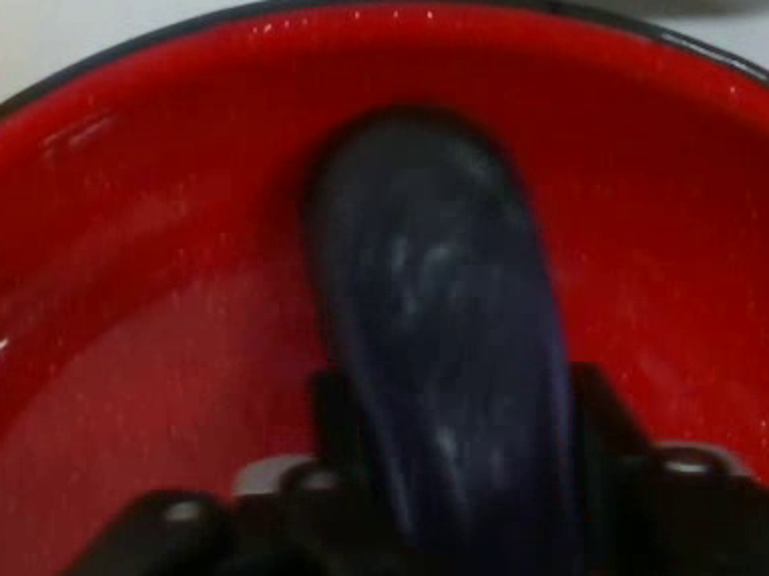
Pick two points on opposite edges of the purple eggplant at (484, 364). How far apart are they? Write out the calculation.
Real span ≈ 3.2 cm
Opposite edges: (354, 394), (564, 347)
Span in pixels = √((564 − 354)² + (394 − 347)²) = 215 px
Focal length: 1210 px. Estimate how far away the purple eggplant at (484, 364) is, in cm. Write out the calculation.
Distance = focal length × real span ÷ span in pixels = 1210 × 3.2 ÷ 215 = 18.0 cm
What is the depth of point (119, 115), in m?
0.206
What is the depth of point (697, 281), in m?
0.215
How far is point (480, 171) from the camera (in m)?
0.193
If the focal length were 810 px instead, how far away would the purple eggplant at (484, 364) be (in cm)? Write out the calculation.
Distance = focal length × real span ÷ span in pixels = 810 × 3.2 ÷ 215 = 12.1 cm
